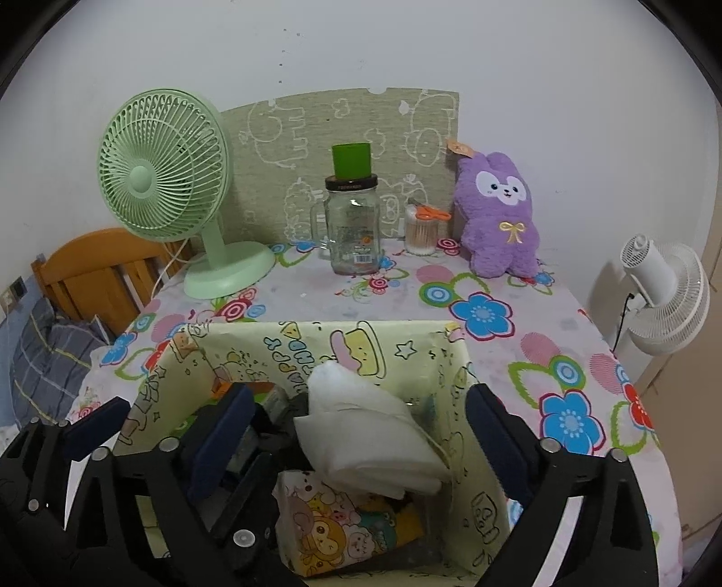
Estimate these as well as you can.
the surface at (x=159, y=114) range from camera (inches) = 7.5
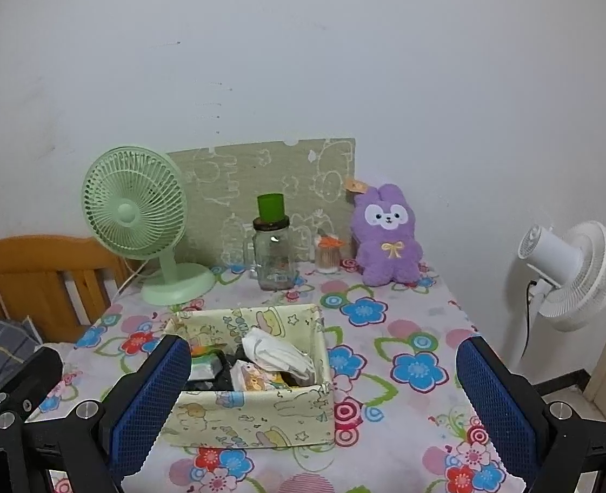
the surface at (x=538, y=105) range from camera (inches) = 25.2
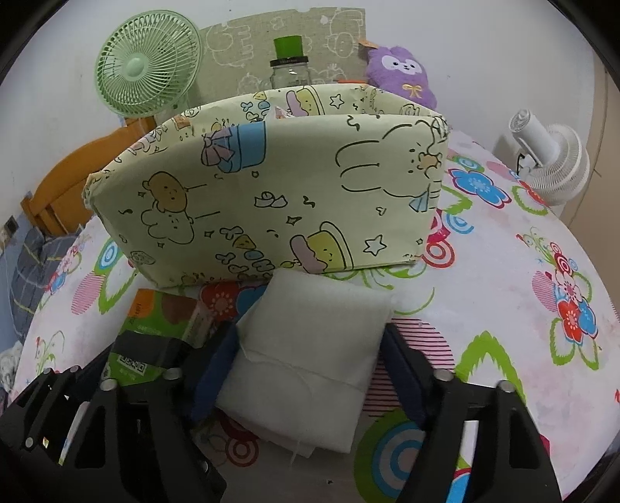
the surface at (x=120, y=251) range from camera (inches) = 7.8
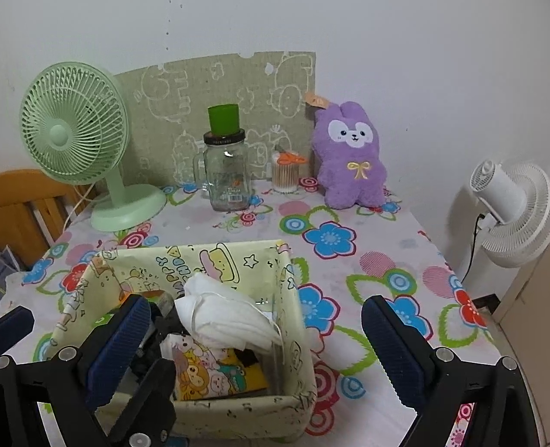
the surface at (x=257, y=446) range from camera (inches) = 6.4
